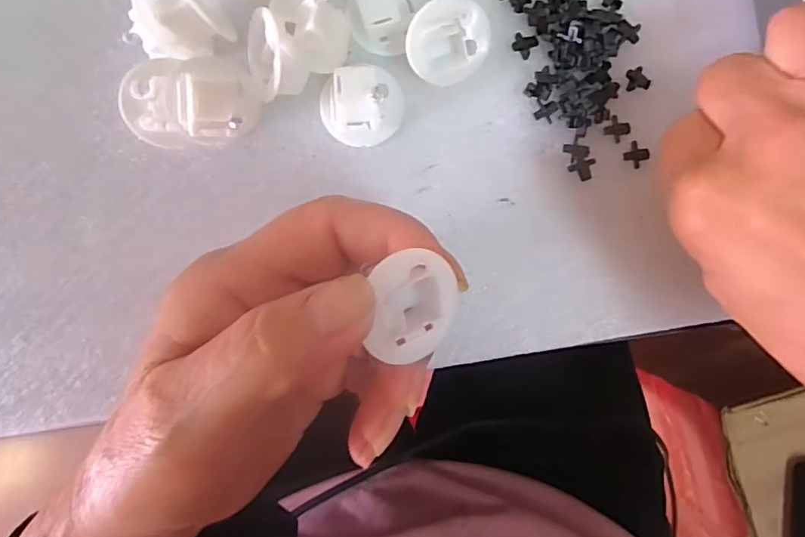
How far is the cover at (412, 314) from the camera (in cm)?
15.5
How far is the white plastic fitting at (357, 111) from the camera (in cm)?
20.9
